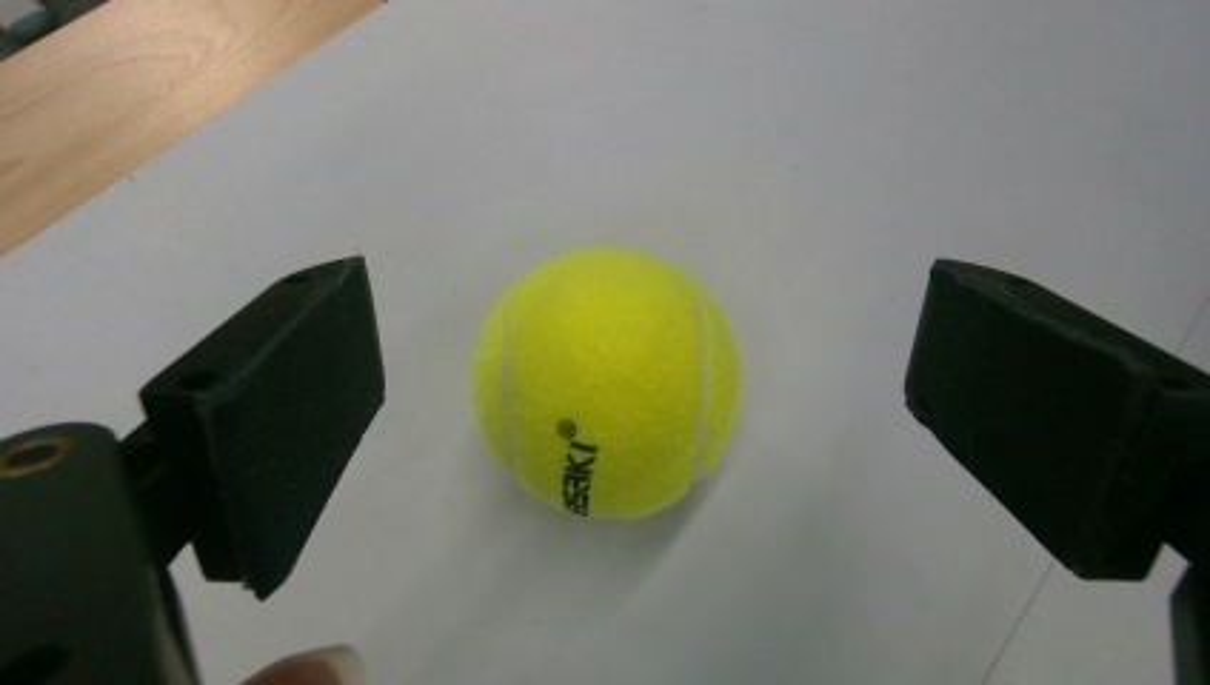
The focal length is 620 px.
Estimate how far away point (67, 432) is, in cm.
6.5
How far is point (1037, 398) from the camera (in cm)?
7.4
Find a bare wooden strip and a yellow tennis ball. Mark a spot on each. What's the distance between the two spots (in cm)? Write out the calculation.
Bare wooden strip: pixel (129, 98), depth ≈ 24.3 cm
Yellow tennis ball: pixel (606, 381), depth ≈ 12.5 cm
Gap across the image ≈ 21.5 cm
Depth gap = 24.3 - 12.5 = 11.8 cm
Straight-line distance = √(gap across the image² + depth gap²) = √(21.5² + 11.8²) = 24.5 cm
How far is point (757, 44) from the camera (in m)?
0.244
